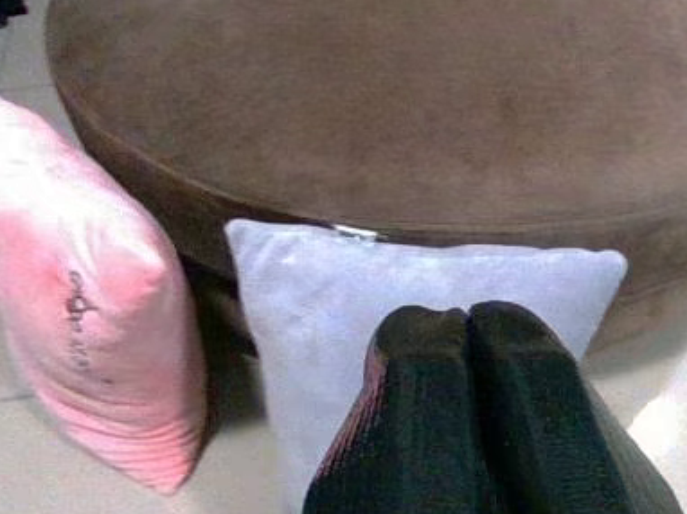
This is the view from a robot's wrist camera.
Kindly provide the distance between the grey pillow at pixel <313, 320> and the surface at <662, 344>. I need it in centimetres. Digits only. 54.8
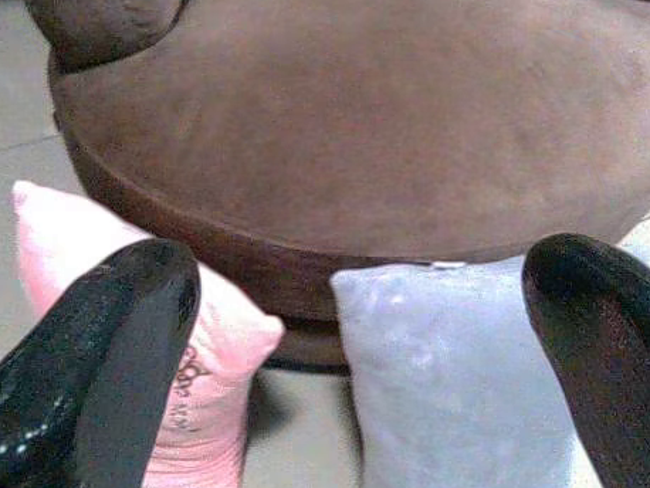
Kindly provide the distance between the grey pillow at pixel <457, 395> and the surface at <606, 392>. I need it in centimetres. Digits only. 43.0
